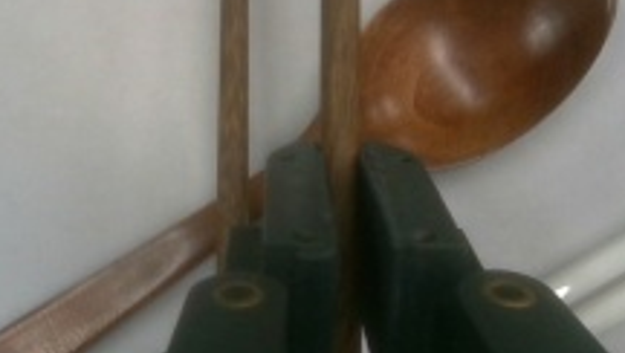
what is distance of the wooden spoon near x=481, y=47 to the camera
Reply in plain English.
That's 13.4 cm.
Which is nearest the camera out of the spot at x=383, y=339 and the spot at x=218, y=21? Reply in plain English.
Pretty sure it's the spot at x=383, y=339.
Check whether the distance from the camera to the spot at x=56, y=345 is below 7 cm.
No
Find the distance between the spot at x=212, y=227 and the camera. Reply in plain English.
It's about 12.8 cm away.
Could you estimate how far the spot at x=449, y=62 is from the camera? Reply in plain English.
Maybe 13.4 cm.
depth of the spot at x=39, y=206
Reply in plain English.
The depth is 14.2 cm.
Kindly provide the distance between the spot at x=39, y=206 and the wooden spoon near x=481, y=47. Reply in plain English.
Somewhere around 10.5 cm.
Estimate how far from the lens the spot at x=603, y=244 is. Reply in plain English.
The camera is 15.0 cm from the spot at x=603, y=244.
